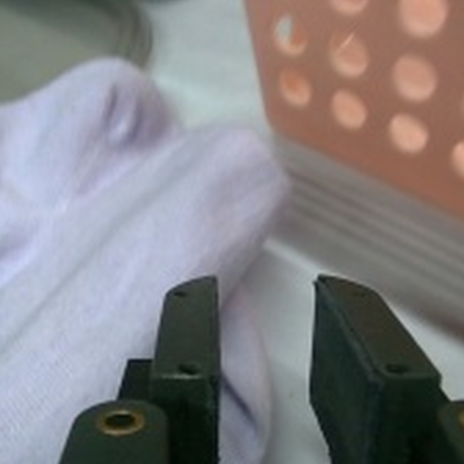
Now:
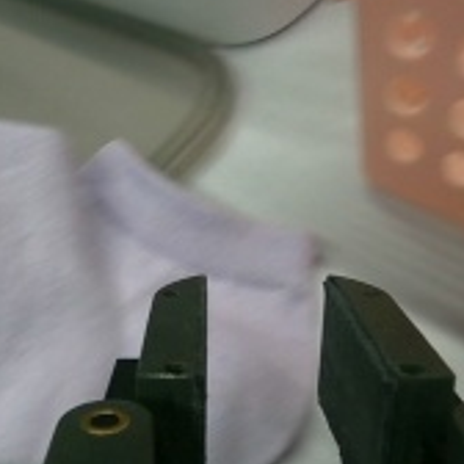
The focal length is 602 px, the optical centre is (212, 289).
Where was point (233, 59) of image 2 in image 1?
[151, 10]
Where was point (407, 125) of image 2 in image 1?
[299, 62]
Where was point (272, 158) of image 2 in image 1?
[185, 106]
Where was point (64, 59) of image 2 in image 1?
out of view
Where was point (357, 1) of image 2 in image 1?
out of view
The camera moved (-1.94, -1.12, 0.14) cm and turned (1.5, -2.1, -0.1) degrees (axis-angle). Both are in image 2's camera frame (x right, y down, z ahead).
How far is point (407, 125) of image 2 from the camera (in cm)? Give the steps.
Match in image 1: (299, 62)
Lens distortion: small
Corrected for the turn = (299, 62) rotated by (-1.5, 2.1, 0.1) degrees = (321, 79)
Parallax in x = 321 - 407 = -86 px
Pixels from centre = 321 - 212 = 109 px
Depth = (focal length * move right - pixels from centre * move ahead) / parallax = (602 * (-1.94) - 109 * 0.14) / (-86) = (-1167.88 - 15.26) / (-86) = -1183.14 / (-86) = 13.8 cm
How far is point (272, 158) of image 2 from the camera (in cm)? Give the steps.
Match in image 1: (185, 106)
Lens distortion: small
Corrected for the turn = (185, 106) rotated by (-1.5, 2.1, 0.1) degrees = (208, 123)
Parallax in x = 208 - 272 = -64 px
Pixels from centre = 208 - 212 = -4 px
Depth = (focal length * move right - pixels from centre * move ahead) / parallax = (602 * (-1.94) - (-4) * 0.14) / (-64) = (-1167.88 - (-0.56)) / (-64) = -1167.32 / (-64) = 18.2 cm
